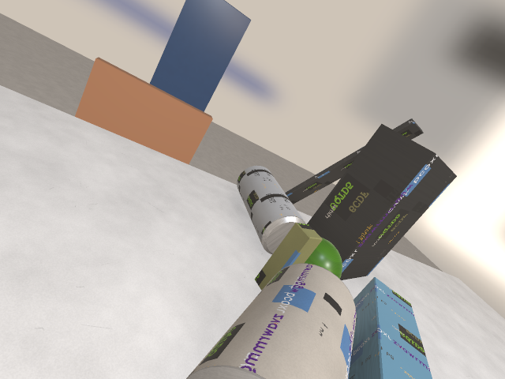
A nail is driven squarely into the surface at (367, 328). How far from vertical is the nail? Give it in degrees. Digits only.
90
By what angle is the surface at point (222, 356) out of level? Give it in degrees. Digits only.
55
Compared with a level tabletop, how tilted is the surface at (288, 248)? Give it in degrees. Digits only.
90
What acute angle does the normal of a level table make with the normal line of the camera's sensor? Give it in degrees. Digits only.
72
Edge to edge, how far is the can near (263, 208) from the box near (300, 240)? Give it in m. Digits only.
0.038
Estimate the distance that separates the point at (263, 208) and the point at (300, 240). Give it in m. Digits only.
0.093
